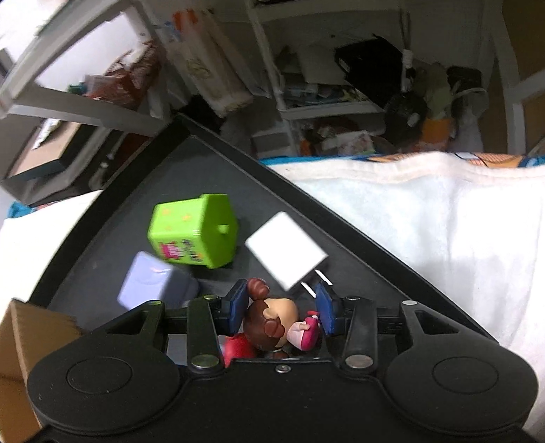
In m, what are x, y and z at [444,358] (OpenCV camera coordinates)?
(0.043, 0.034, 0.049)

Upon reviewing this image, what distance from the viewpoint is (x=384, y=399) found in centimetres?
4.1

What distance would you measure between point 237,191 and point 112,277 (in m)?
0.147

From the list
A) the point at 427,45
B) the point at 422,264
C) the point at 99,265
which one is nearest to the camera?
the point at 422,264

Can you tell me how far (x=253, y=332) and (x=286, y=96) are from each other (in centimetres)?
50.5

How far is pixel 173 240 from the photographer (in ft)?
0.534

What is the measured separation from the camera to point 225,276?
0.185m

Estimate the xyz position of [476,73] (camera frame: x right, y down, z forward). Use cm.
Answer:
(37.8, -27.9, 31.8)

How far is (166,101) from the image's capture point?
1.886ft

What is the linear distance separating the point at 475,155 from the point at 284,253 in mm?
196

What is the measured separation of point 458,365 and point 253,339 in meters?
0.096

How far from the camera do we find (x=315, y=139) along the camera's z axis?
667mm

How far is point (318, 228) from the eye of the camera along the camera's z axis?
0.182 m

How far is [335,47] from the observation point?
0.508m

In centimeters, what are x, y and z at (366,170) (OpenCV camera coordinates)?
(7.1, -3.9, 18.6)

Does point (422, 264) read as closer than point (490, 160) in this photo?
Yes

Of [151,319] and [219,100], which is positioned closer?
[151,319]

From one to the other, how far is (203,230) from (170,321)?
7.9 centimetres

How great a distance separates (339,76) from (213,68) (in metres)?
0.276

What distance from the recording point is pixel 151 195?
0.246m

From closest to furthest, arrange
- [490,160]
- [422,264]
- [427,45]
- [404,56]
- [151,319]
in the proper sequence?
[151,319]
[422,264]
[490,160]
[404,56]
[427,45]

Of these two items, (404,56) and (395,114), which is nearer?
(404,56)

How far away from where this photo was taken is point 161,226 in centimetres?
16.7
